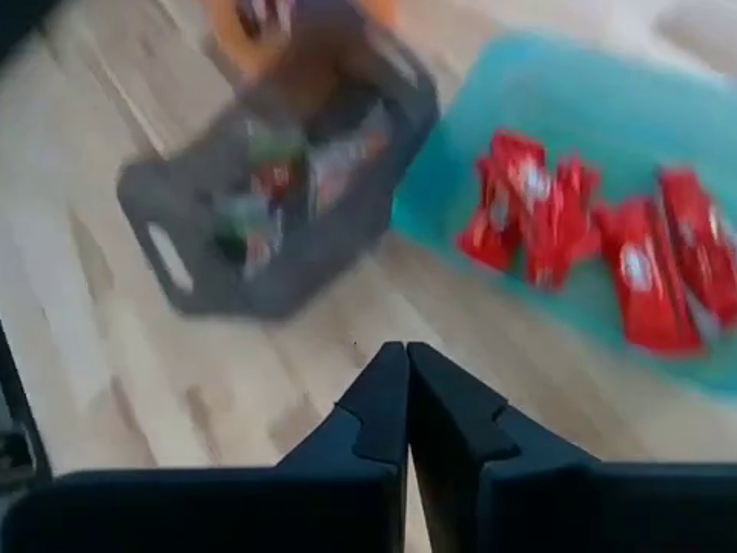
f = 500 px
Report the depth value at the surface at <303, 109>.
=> 37.6 centimeters.
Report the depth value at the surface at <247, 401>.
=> 34.9 centimeters.
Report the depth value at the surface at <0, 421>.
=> 40.6 centimeters.
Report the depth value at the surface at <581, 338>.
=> 28.0 centimeters.
